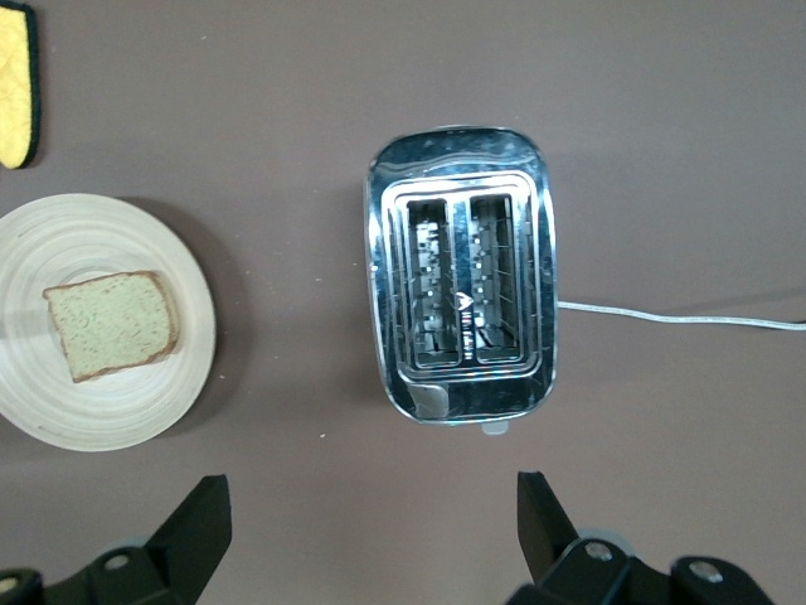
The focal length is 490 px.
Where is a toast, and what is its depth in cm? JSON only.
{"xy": [111, 325], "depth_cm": 57.8}
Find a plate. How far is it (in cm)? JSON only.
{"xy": [113, 403], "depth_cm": 59.2}
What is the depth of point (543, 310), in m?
0.41
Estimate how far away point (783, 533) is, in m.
0.61
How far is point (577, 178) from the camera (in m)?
0.57
